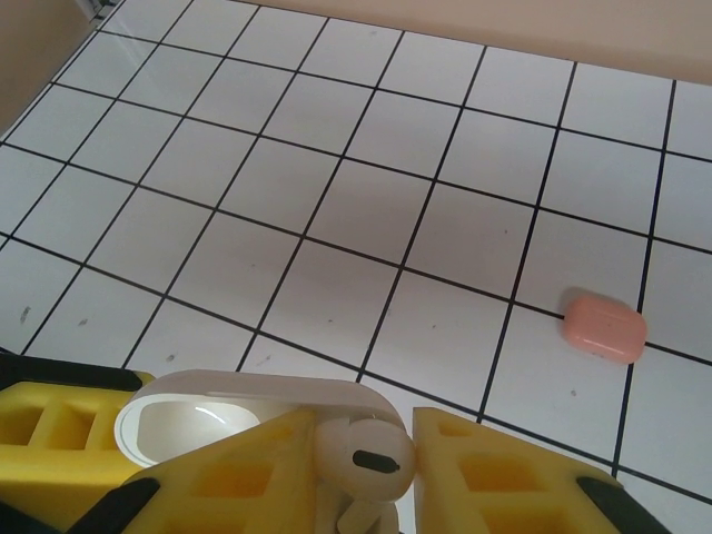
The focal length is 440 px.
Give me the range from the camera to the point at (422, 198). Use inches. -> It's roughly 16.8in from the lens.
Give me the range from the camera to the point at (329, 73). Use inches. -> It's roughly 20.1in from the lens.
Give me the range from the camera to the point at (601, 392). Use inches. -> It's roughly 13.4in from the lens.
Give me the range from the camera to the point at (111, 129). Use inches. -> It's roughly 20.1in from the lens.
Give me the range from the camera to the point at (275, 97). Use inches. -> It's roughly 19.9in from the lens.
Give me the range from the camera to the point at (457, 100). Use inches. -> It's roughly 18.7in from the lens.
